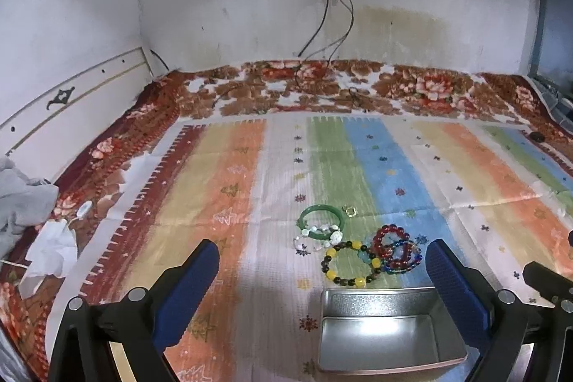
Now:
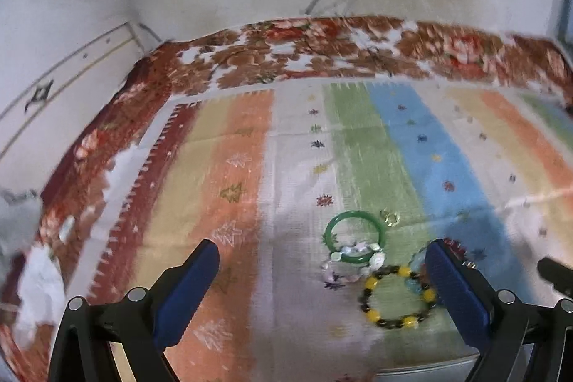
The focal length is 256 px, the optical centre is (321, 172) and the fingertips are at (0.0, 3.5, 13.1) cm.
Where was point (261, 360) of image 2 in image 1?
[243, 299]
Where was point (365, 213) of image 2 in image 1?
[330, 207]
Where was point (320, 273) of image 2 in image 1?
[293, 244]
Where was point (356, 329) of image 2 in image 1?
[317, 283]
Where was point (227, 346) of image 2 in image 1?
[218, 288]
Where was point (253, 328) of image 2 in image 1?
[240, 277]
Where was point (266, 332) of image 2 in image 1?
[249, 281]
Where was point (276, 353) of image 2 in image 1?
[255, 296]
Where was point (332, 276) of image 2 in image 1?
[301, 246]
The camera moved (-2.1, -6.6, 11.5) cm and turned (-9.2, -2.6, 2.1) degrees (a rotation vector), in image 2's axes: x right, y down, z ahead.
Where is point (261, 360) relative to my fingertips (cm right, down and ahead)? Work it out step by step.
Same point in image 1: (243, 299)
Lens distortion: too large to triangulate
Estimated depth ≈ 19.3 cm
Right of the camera ≈ -5.8 cm
Down from the camera ≈ 18.2 cm
Offset = (right, down, depth) - fingertips = (-5.8, 18.2, 19.3) - (0.0, 3.5, 13.1) = (-5.8, 14.7, 6.2) cm
Between the fingers? no
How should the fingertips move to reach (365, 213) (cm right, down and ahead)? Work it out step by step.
Same point in image 1: (330, 207)
Lens distortion: small
Without the rotation = (330, 207) rotated by (9.2, 2.6, -2.1) degrees = (342, 165)
Parallax in y = 165 - 213 = -48 px
Pixels from centre = 165 - 172 = -7 px
Depth = (focal length × move down - pixels from centre × move ahead) / parallax = (256 × (-6.6) - (-7) × 11.5) / (-48) = (-1689.6 - (-80.5)) / (-48) = -1609.1 / (-48) = 33.5 cm
Right of the camera ≈ 5.9 cm
Down from the camera ≈ 5.5 cm
Offset = (right, down, depth) - fingertips = (5.9, 5.5, 33.5) - (0.0, 3.5, 13.1) = (5.9, 2.0, 20.4) cm
Between the fingers? no
